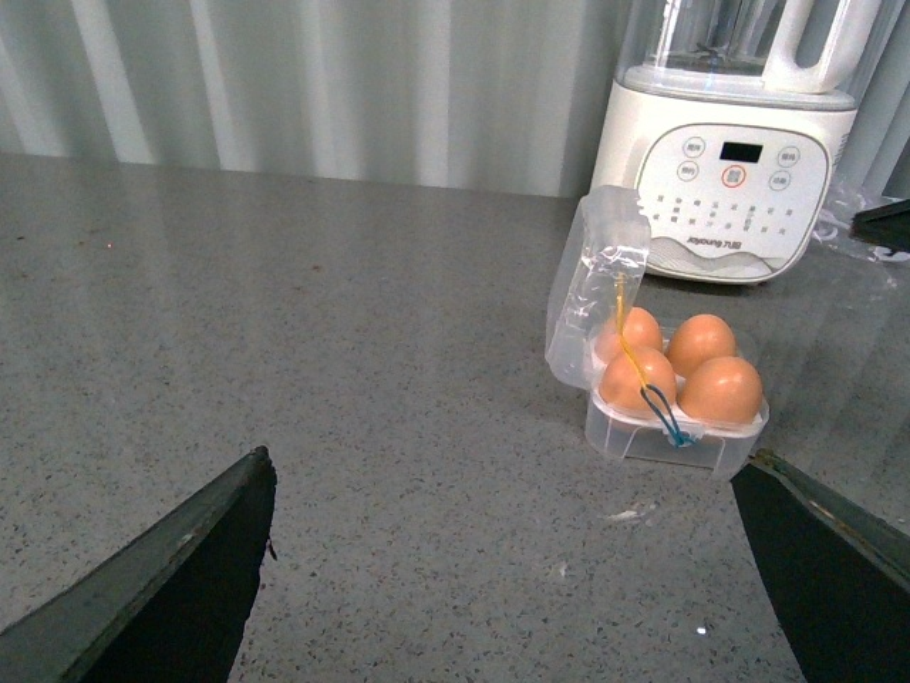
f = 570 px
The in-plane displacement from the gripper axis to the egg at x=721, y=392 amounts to 136 millimeters to the right and 103 millimeters down.
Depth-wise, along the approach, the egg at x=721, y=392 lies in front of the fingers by 176 millimeters.
